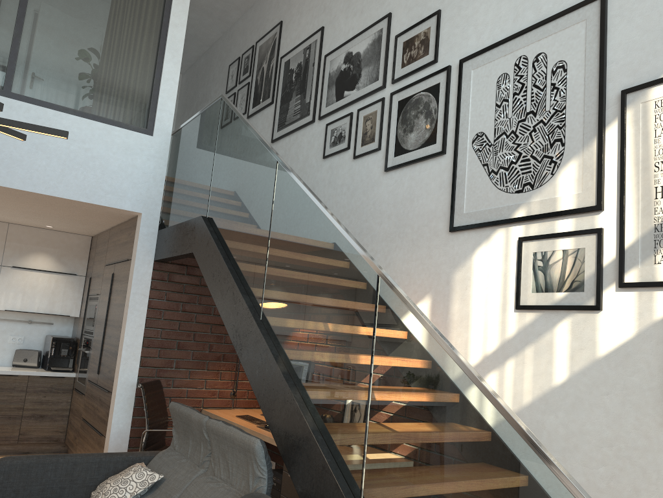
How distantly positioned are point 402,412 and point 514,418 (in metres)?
0.52

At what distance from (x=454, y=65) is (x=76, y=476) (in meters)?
3.55

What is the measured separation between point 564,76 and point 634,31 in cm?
39

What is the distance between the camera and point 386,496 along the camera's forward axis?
2148mm

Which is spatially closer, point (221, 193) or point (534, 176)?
point (534, 176)

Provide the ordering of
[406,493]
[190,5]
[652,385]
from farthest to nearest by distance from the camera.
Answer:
1. [190,5]
2. [652,385]
3. [406,493]

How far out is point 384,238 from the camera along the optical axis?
4.30 m

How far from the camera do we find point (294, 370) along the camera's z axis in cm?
285

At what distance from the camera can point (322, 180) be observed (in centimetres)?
520

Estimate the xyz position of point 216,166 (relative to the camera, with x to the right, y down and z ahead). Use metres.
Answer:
(-0.85, -0.61, 4.23)

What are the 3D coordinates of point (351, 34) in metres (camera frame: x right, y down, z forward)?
(0.18, -1.94, 5.20)

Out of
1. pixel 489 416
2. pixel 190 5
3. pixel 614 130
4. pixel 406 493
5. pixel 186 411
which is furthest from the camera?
pixel 190 5

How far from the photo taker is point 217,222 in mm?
4027

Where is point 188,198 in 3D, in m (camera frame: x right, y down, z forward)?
(-1.16, -0.41, 4.66)

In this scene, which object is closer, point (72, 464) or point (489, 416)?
point (489, 416)

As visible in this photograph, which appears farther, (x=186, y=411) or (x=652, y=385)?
(x=186, y=411)

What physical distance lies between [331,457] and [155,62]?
411 centimetres

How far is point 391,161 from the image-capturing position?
4361mm

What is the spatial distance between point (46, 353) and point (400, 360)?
18.0 ft

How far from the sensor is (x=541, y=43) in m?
3.34

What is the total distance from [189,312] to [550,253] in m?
3.29

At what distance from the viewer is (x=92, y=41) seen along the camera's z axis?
494cm

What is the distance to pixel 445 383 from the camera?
1.99m
